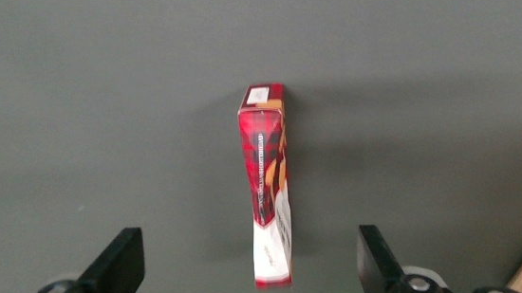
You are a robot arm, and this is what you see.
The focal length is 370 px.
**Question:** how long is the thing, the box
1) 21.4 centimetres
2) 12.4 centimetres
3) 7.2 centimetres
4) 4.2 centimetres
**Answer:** 1)

